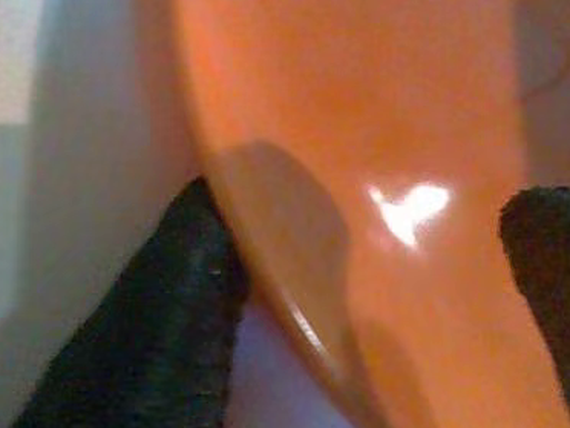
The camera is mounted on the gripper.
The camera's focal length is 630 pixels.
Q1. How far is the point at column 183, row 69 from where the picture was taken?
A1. 0.104 meters.

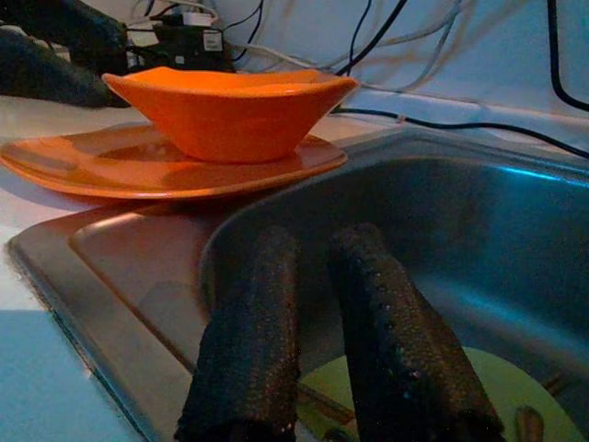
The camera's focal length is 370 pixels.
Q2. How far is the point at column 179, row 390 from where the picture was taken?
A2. 0.103 meters.

